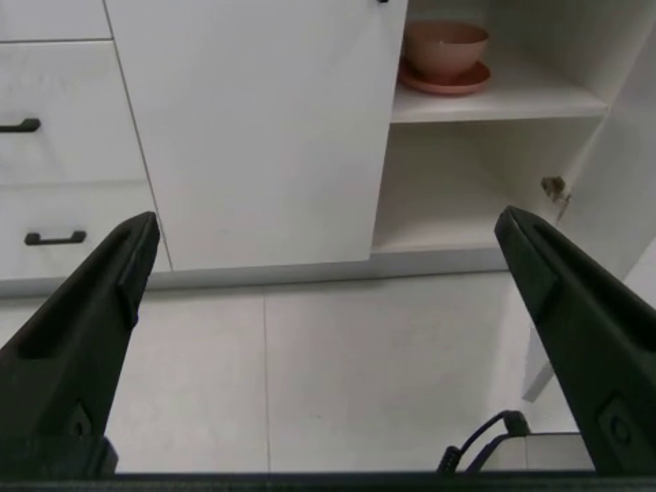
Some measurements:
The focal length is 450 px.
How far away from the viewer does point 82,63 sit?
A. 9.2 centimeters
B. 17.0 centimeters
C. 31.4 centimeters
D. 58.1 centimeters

D. 58.1 centimeters

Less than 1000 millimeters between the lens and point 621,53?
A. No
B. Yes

B. Yes

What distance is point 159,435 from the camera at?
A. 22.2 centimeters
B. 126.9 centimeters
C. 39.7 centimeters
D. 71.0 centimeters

D. 71.0 centimeters

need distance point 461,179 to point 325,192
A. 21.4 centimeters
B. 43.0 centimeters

B. 43.0 centimeters

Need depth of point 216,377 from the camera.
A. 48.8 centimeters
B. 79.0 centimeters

B. 79.0 centimeters

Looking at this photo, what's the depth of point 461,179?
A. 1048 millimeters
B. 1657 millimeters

A. 1048 millimeters

